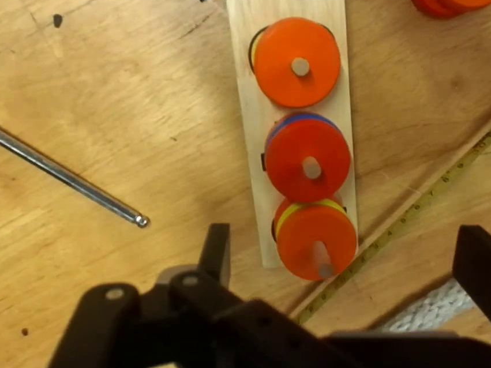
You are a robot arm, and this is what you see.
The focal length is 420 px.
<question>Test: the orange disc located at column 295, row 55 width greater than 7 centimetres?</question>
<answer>no</answer>
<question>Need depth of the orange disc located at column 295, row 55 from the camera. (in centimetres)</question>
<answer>17.7 centimetres</answer>
